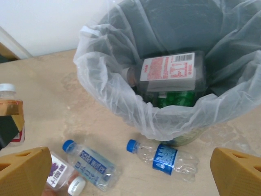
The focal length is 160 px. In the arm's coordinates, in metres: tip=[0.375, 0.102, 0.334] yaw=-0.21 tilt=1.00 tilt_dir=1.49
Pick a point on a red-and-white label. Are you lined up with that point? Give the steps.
Red-and-white label: pixel (171, 71)
Going straight down, the gripper lands at: (159, 179)
Offset right in the image: about 0.043 m
Offset up in the image: about 0.156 m
Image right, in the arm's axes = (cos(yaw), sin(yaw)) = (cos(-0.21), sin(-0.21)) = (0.978, -0.208)
Image up, in the arm's axes = (-sin(yaw), cos(yaw)) = (0.208, 0.978)
Move = offset right * image right + offset up * image up = 0.043 * (0.978, -0.208) + 0.156 * (0.208, 0.978) = (0.075, 0.144) m
Target = tip + move = (0.375, 0.102) + (0.075, 0.144) = (0.450, 0.246) m
Distance to move = sqrt(0.075^2 + 0.144^2) = 0.162 m
Lined up (within 0.02 m)? 0.162 >= 0.02, so no
